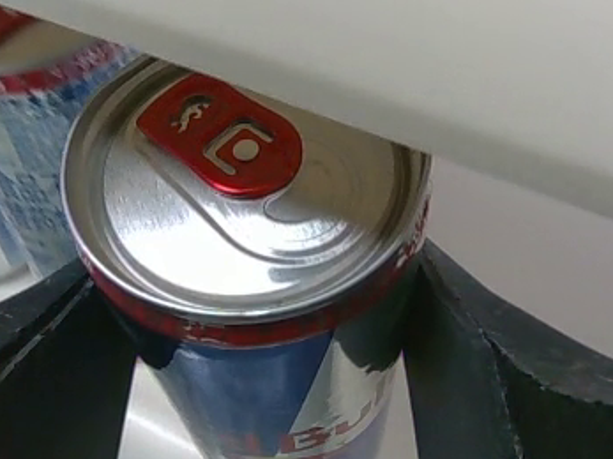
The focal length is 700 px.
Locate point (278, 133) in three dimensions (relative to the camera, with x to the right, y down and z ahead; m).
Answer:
(-0.004, -0.014, 0.097)

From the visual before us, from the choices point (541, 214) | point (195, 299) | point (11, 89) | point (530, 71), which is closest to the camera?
point (530, 71)

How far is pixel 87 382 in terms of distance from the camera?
0.109m

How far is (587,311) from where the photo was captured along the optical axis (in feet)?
0.861

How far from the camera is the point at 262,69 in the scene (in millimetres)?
60

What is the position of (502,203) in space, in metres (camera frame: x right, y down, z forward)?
(0.082, -0.011, 0.292)

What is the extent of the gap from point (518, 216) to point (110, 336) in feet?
0.681

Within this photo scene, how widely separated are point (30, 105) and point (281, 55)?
109mm

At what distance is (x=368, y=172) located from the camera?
0.306 feet

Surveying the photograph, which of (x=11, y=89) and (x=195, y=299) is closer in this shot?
(x=195, y=299)

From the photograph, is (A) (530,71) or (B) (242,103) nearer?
(A) (530,71)

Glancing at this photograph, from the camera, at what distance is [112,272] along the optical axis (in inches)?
3.50

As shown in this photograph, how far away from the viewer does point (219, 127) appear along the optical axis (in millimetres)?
98

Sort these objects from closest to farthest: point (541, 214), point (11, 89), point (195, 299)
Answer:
point (195, 299) → point (11, 89) → point (541, 214)

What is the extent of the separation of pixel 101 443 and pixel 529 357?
7.2cm

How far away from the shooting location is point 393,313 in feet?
0.346

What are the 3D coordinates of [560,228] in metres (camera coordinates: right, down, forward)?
(0.103, -0.001, 0.285)

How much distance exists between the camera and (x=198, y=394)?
0.360 ft

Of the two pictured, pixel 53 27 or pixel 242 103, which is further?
pixel 53 27

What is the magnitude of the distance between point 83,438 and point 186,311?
1.45 inches

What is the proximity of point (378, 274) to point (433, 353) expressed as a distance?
0.027 metres

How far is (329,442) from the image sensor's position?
0.130 metres

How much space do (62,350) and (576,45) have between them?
7.9cm
